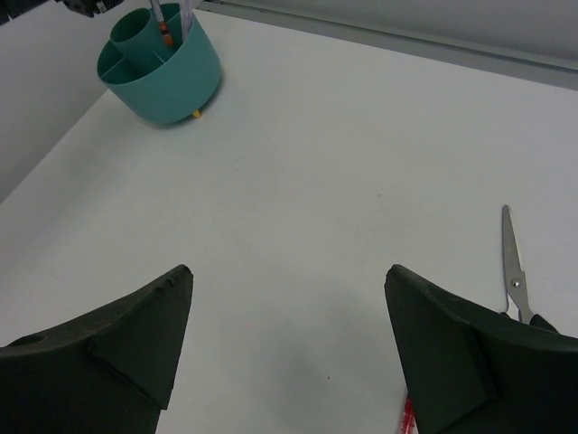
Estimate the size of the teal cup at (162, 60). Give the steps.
Real size ≈ 13.8 cm
Edges: (123, 102), (198, 23)
Size in pixels = √((198 - 123)² + (102 - 23)²) = 109 px
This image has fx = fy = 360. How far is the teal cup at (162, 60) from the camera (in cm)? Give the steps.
Distance from the camera = focal length × real size / size in pixels = 360 × 13.8 / 109 = 45.6 cm
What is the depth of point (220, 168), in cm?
44.3
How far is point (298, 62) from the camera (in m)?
0.484
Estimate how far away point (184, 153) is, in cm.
47.6
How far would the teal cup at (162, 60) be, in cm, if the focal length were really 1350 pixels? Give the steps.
Distance from the camera = focal length × real size / size in pixels = 1350 × 13.8 / 109 = 170.9 cm
